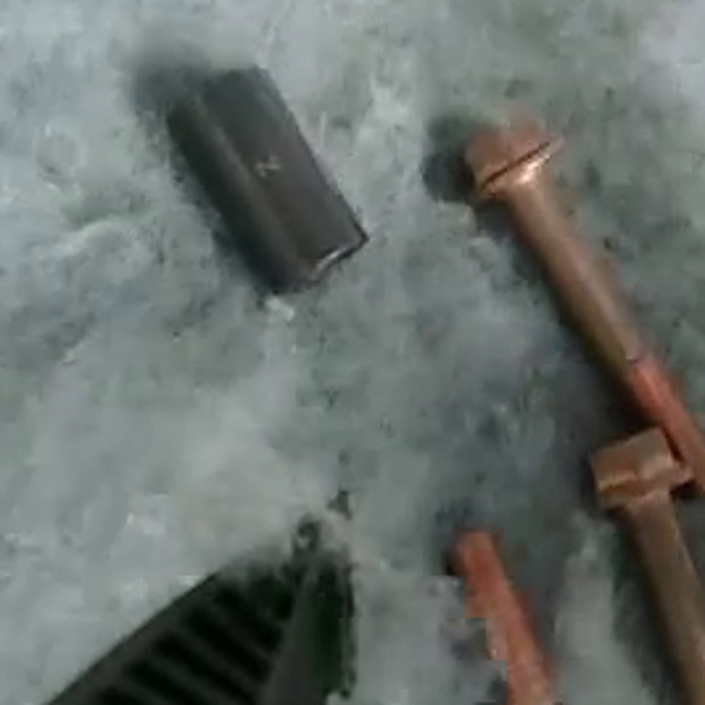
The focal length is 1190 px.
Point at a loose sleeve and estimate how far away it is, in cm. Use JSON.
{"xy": [268, 175], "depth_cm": 18.3}
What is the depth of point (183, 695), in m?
0.102
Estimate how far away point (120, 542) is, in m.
0.174
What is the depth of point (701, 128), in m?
0.230
